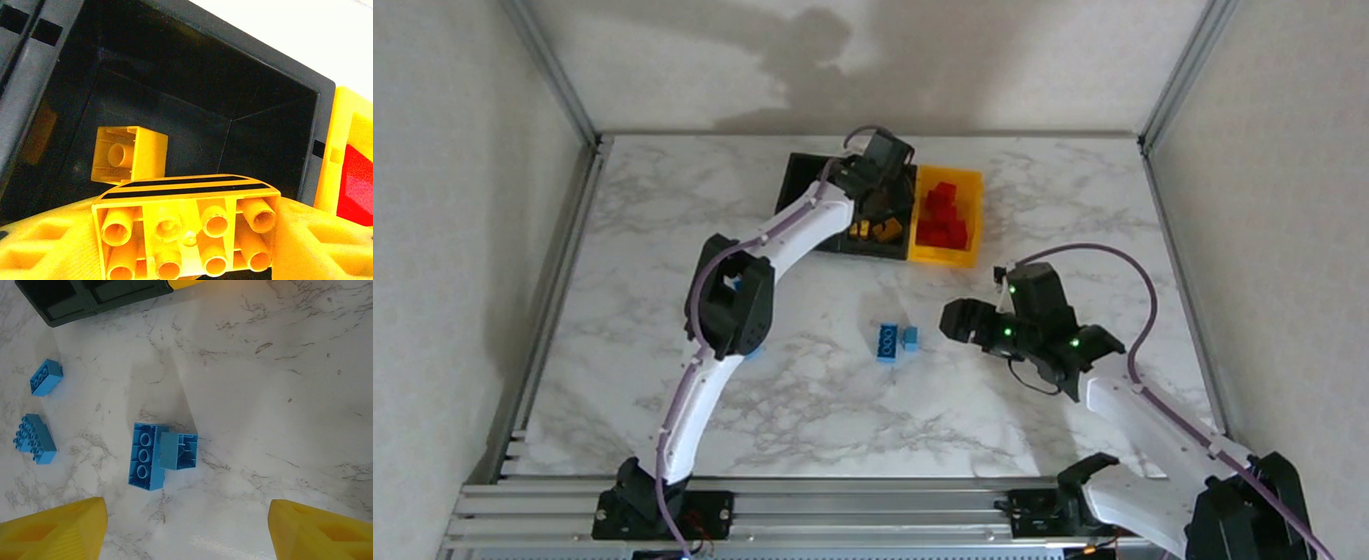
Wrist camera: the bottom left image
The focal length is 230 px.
On which side, left or right, of the fingers is the long blue brick located at (145,464)?
left
How far off are the gripper fingertips from the short blue brick located at (179,450)? Use inches.
4.6 inches
find the forward offset of the long blue brick located at (145,464) from the fingertips along the tool axis
Use inches.
4.7 inches
